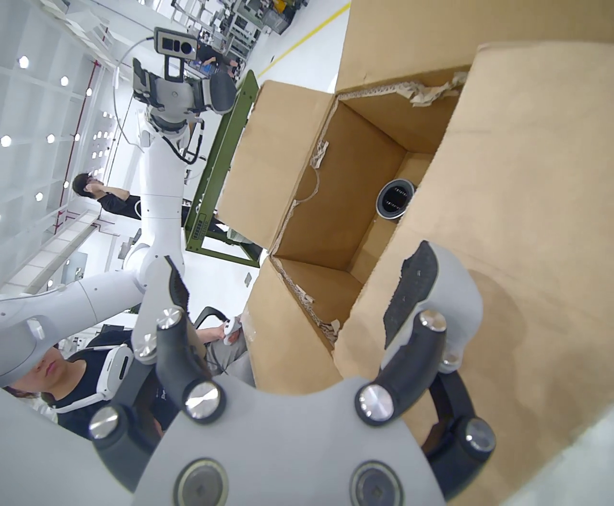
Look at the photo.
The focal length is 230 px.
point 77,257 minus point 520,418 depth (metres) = 4.94
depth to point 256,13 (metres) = 3.20
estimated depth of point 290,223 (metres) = 0.32
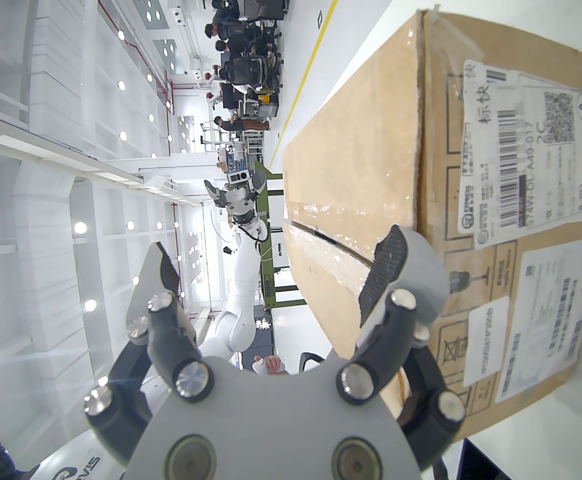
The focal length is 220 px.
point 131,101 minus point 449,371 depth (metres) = 5.03
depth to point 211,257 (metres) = 6.73
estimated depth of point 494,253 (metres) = 0.09
